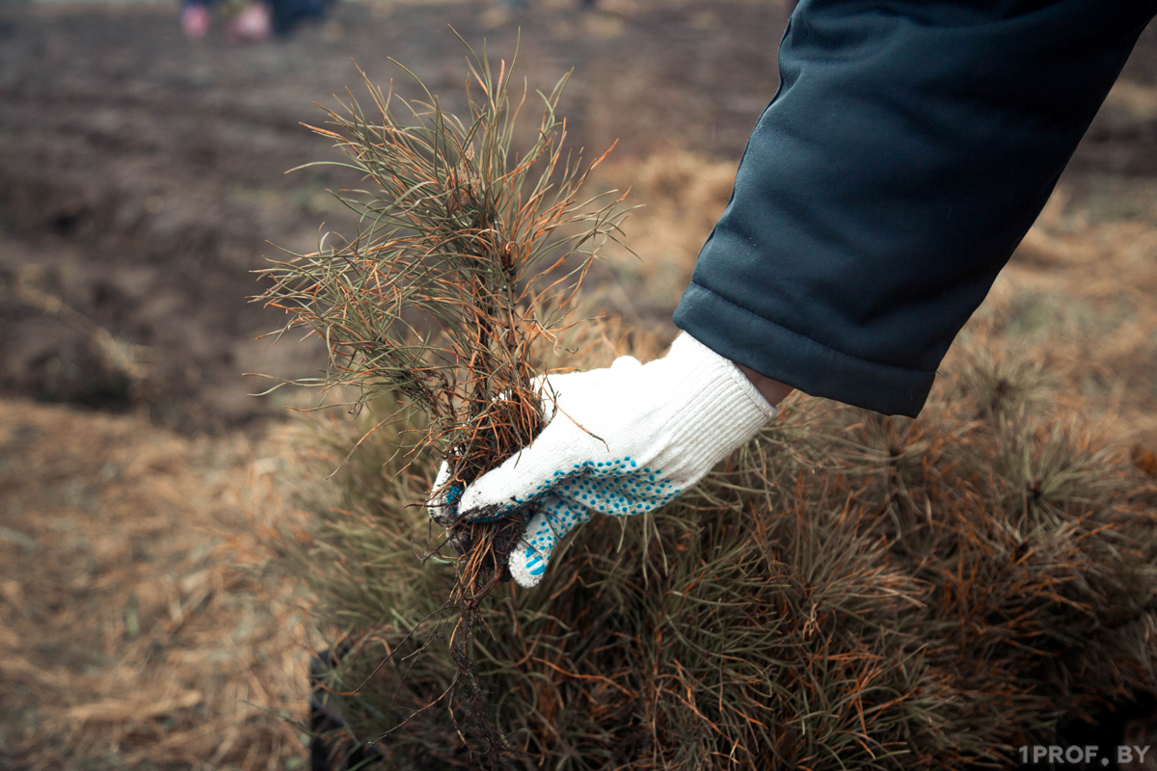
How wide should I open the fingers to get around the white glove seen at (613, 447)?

The real-world width of the white glove seen at (613, 447) is close to 3.4 in.

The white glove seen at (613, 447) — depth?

The white glove seen at (613, 447) lies at roughly 17.0 in from the camera.

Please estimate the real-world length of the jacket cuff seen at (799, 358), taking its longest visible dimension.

The estimated length of the jacket cuff seen at (799, 358) is 5.6 in.

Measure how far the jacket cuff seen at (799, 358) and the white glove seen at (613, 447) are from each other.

The real-world distance between the jacket cuff seen at (799, 358) and the white glove seen at (613, 447) is approximately 4.4 in.

